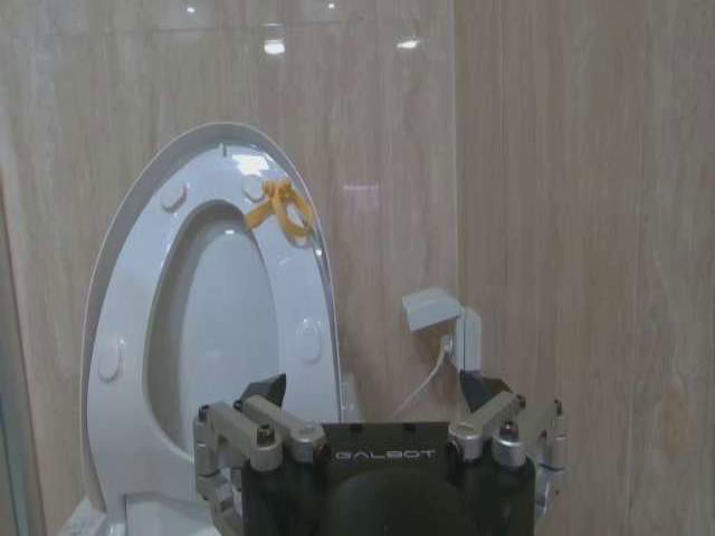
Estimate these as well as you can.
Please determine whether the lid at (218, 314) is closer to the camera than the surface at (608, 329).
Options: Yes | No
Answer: No
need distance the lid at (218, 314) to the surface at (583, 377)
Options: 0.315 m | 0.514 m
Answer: 0.514 m
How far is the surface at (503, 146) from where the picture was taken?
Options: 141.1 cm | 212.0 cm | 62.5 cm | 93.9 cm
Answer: 62.5 cm
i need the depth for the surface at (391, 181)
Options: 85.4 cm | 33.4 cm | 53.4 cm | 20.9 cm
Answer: 85.4 cm
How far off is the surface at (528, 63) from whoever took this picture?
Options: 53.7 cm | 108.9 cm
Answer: 53.7 cm
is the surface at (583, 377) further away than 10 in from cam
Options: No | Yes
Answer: Yes
